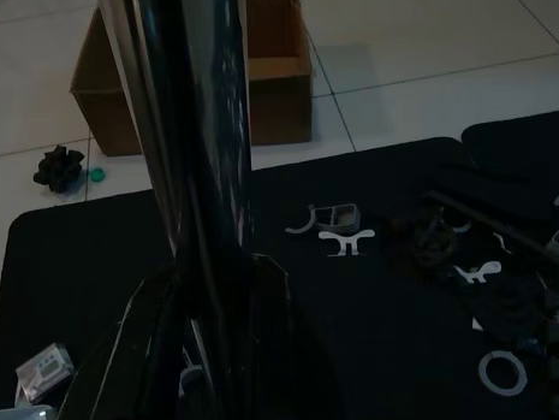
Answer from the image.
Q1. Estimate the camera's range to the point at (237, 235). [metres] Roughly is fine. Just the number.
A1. 0.09

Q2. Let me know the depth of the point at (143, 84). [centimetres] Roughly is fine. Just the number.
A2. 7

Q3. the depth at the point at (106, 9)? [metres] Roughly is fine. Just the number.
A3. 0.07

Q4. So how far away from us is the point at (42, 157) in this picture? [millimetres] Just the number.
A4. 1063

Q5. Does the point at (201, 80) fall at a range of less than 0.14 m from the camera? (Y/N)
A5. Y.

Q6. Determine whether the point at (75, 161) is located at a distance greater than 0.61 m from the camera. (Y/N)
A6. Y.

